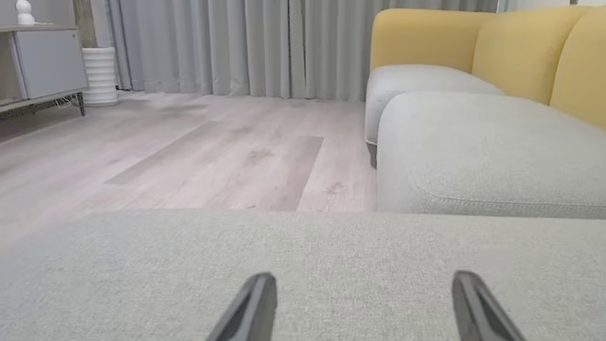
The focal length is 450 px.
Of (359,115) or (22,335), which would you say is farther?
(359,115)

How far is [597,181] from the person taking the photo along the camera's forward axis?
64.4 cm

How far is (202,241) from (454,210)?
38.3 centimetres

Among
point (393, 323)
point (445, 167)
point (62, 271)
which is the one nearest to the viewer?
point (393, 323)

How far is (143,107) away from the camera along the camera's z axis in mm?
3236

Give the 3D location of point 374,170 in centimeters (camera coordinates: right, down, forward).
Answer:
(30.3, -0.1, 189.3)

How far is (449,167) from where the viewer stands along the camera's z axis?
71.5 centimetres

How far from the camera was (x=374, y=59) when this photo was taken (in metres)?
2.878

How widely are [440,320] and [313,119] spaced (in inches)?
105.98

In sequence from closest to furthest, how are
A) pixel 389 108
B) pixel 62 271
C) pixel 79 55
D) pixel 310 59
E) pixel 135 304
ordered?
pixel 135 304 < pixel 62 271 < pixel 389 108 < pixel 79 55 < pixel 310 59

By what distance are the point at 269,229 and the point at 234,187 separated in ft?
4.165

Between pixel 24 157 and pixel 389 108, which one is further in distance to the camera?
pixel 24 157

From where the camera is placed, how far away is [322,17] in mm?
3607

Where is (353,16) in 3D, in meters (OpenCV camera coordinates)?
(0.393, -1.144, 3.569)

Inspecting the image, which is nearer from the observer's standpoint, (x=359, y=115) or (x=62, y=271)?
(x=62, y=271)

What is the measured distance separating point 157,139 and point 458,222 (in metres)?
2.139

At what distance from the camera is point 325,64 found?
369.2 cm

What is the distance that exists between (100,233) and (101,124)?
2.451 metres

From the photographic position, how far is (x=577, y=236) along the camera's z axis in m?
0.384

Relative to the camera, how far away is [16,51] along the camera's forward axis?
237.6 centimetres

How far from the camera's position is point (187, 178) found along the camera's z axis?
1.781m

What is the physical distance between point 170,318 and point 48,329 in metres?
0.076

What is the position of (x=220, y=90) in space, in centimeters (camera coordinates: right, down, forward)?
(-64.4, -62.3, 386.0)
